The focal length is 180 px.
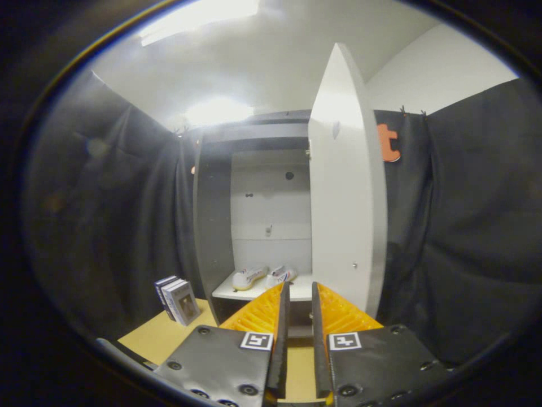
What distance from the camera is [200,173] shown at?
0.55m

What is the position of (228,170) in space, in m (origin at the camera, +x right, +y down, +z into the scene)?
(-0.191, -0.164, 0.800)

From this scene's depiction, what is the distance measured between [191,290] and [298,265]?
1.851ft

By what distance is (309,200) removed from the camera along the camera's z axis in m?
0.79

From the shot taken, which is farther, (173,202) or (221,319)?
(173,202)

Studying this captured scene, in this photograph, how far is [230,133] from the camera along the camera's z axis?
1.823 feet

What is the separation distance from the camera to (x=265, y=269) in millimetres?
731

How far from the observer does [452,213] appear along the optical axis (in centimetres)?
58.6

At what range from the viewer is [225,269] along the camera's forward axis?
69.8 cm

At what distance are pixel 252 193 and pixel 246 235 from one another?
21.6 cm

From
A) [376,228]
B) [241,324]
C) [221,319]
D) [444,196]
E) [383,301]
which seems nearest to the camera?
[241,324]

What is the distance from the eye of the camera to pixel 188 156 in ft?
3.71

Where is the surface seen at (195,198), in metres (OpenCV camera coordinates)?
(-0.228, -0.020, 0.522)

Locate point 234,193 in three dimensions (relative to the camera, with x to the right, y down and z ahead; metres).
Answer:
(-0.167, -0.054, 0.830)

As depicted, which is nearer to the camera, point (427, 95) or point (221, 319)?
point (221, 319)

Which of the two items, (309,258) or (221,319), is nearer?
(221,319)

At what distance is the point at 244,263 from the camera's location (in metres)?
0.81

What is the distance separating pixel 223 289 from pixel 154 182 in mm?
818

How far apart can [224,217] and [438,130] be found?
127.2 centimetres

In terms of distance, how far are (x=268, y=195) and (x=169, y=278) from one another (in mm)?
682

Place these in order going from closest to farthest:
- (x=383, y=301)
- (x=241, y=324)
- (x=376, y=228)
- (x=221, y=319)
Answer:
(x=241, y=324) < (x=376, y=228) < (x=221, y=319) < (x=383, y=301)

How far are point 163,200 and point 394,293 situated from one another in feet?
5.27

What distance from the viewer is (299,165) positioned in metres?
0.81
